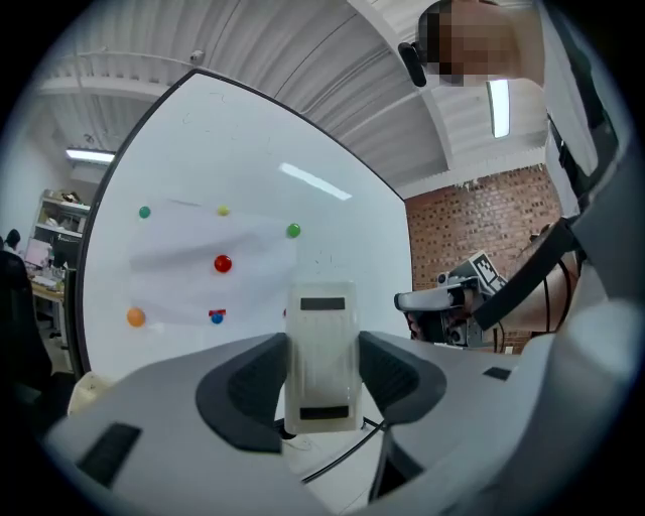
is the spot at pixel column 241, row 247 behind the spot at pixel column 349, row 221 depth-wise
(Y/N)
N.
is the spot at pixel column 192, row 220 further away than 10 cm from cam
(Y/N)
Y.
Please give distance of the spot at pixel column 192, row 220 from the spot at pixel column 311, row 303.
The distance from the spot at pixel column 192, row 220 to the spot at pixel column 311, row 303 is 26.5 cm.
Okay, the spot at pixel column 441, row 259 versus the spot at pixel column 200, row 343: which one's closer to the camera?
Comparing the spot at pixel column 441, row 259 and the spot at pixel column 200, row 343, the smaller distance from the camera belongs to the spot at pixel column 200, row 343.
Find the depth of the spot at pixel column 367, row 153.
The camera is separated from the spot at pixel column 367, row 153 by 196.9 cm.
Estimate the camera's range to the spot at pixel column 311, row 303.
From the look of it, the spot at pixel column 311, row 303 is 10.7 cm from the camera.
